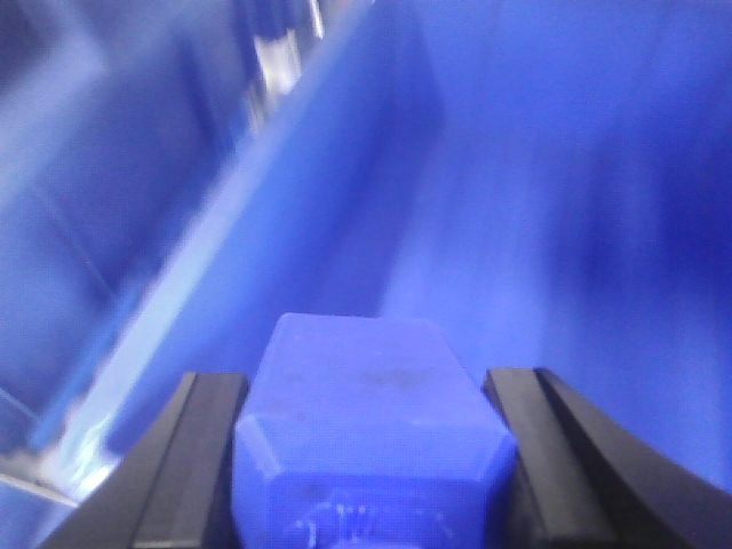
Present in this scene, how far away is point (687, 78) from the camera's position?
49.0 centimetres

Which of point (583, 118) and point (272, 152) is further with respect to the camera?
point (583, 118)

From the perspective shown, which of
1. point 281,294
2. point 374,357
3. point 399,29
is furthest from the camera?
point 399,29

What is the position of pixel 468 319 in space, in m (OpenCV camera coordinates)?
(0.080, 0.050, 0.446)

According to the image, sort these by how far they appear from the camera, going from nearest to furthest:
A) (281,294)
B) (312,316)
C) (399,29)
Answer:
1. (312,316)
2. (281,294)
3. (399,29)

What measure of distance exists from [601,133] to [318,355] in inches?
20.79

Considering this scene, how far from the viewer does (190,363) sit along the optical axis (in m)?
0.286

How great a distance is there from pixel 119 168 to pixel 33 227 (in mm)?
82

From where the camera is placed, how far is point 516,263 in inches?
18.82

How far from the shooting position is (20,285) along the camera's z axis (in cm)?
34.2

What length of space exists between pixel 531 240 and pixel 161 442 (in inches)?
17.50

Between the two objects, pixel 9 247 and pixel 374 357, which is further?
pixel 9 247

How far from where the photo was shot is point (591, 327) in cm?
44.3

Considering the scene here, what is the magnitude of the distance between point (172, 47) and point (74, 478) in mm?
311

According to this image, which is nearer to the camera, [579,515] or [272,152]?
[579,515]

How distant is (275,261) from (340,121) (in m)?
0.131

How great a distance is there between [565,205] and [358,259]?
7.73 inches

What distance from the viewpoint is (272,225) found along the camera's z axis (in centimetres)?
34.7

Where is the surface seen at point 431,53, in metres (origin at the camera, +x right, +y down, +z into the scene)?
(0.061, -0.194, 0.540)

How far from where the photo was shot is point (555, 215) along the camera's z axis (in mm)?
508

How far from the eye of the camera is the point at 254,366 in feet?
1.218

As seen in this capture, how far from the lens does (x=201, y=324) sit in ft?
0.943

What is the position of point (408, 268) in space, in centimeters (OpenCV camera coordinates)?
(3.5, 1.0, 47.5)
